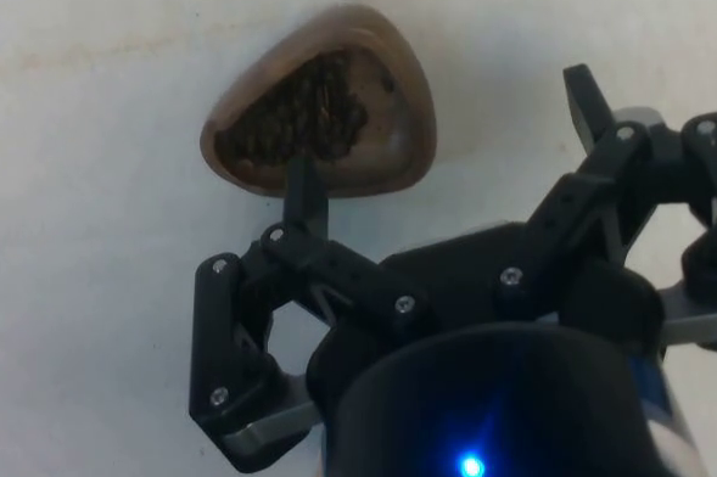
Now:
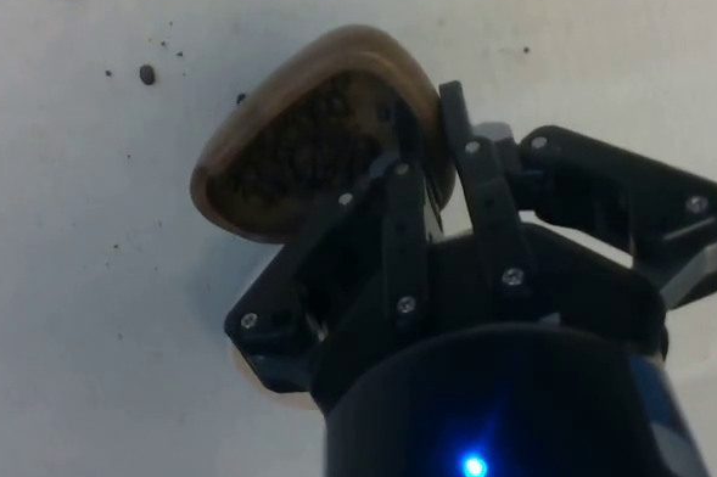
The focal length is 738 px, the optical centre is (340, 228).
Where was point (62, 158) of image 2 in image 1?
[141, 283]
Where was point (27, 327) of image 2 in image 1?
[108, 439]
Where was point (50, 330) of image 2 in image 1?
[131, 443]
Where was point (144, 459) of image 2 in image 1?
out of view
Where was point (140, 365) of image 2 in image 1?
out of view
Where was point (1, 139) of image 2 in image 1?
[79, 264]
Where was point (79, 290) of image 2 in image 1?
[160, 407]
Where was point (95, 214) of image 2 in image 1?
[175, 337]
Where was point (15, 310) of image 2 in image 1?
[96, 423]
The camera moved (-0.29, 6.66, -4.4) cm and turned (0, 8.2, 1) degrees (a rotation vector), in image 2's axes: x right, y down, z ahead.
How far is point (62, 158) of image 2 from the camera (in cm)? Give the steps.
In image 1: (141, 283)
Lens distortion: small
Corrected for the turn = (141, 283) rotated by (0, -8.2, -1) degrees = (23, 290)
Parallax in y = 290 − 158 = 132 px
Pixels from centre = 290 − 228 = 62 px
Depth = (focal length × move down − pixels from centre × move ahead) ÷ parallax = (738 × 6.66 − 62 × (-4.4)) ÷ 132 = (4915.08 − (-272.8)) ÷ 132 = 5187.88 ÷ 132 = 39.3 cm
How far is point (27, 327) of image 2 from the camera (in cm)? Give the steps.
In image 1: (108, 439)
Lens distortion: small
Corrected for the turn = (108, 439) rotated by (0, -8.2, -1) degrees = (-10, 456)
Parallax in y = 456 − 327 = 129 px
Pixels from centre = 456 − 228 = 228 px
Depth = (focal length × move down − pixels from centre × move ahead) ÷ parallax = (738 × 6.66 − 228 × (-4.4)) ÷ 129 = (4915.08 − (-1003.2)) ÷ 129 = 5918.28 ÷ 129 = 45.9 cm
